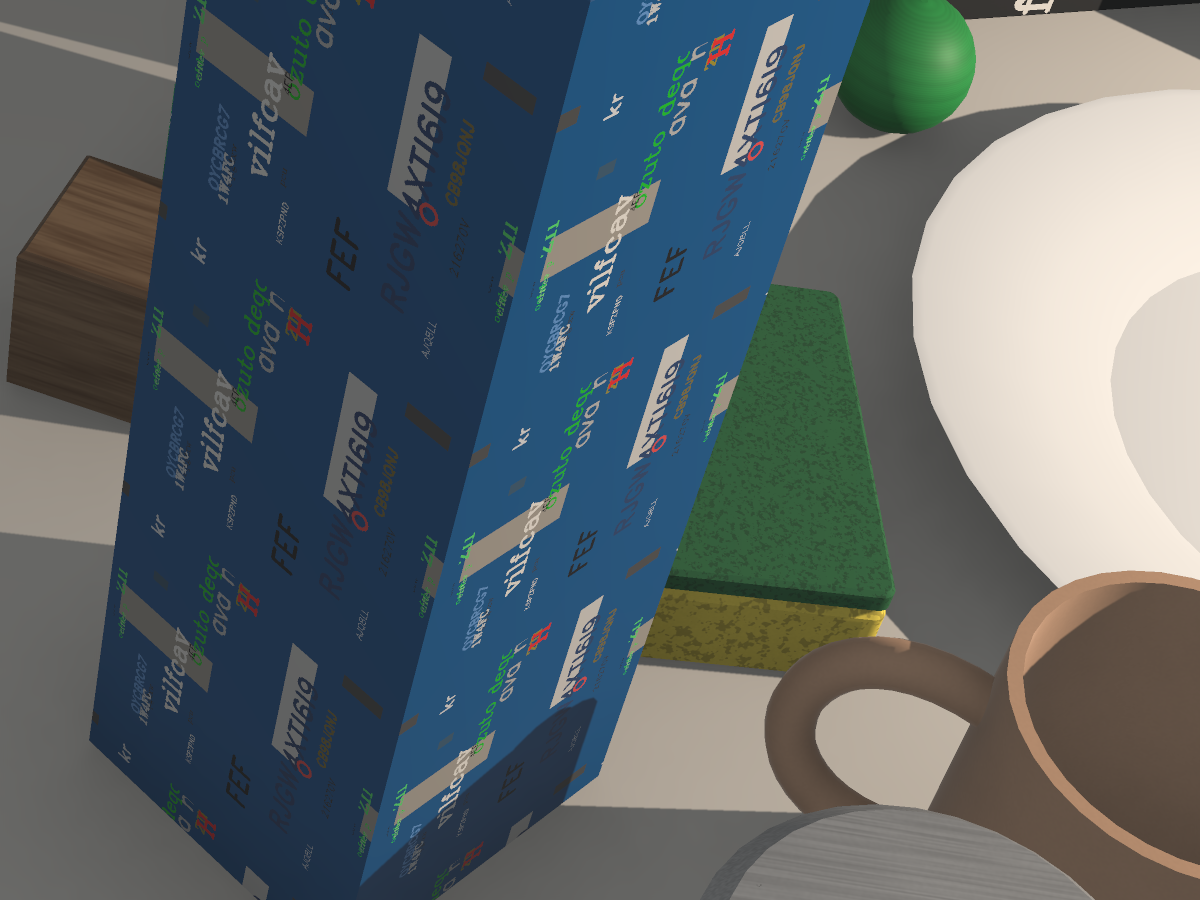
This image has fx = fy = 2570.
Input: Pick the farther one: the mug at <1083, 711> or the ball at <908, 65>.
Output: the ball
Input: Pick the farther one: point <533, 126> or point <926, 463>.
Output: point <926, 463>
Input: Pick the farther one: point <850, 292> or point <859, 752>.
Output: point <850, 292>
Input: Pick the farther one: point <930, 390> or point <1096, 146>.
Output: point <1096, 146>
